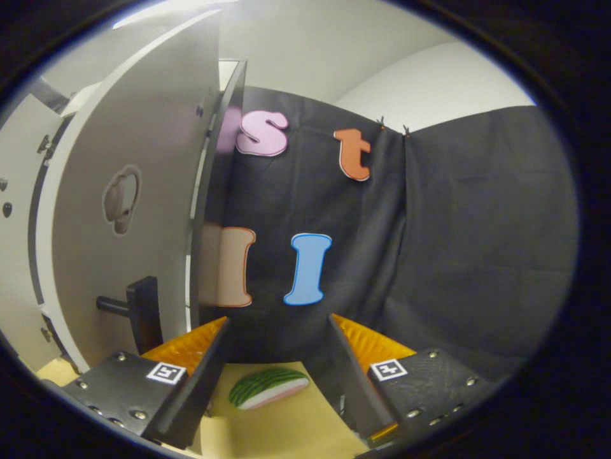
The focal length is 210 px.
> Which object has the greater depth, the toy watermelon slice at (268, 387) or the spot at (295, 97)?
The spot at (295, 97)
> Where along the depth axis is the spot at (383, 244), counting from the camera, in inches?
32.7 inches
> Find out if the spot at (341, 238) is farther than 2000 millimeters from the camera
No
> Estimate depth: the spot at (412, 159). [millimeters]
898 millimeters
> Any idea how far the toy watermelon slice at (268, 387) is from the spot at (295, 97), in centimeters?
127.9 centimeters
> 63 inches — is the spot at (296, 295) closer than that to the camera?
Yes
